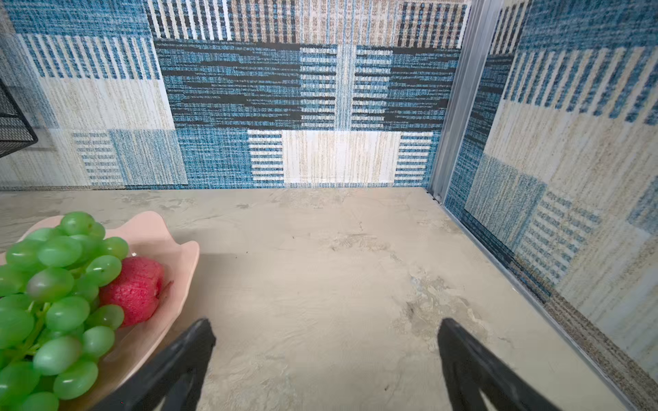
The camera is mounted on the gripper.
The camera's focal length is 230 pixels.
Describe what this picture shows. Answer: A wavy-edged dish holding a bunch of grapes and a bumpy round item sits at the left of a mostly bare, worn-looking surface, with patterned panels behind and to the right and two dark gripper fingers in front.
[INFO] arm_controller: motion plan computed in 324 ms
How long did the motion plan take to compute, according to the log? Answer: The motion plan took 324 ms to compute.
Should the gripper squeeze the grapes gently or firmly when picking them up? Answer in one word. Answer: Gently
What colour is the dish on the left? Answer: The dish is pale pink.
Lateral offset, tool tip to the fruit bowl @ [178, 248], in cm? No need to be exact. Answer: left by 16 cm
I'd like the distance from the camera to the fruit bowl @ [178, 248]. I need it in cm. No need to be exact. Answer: 25 cm
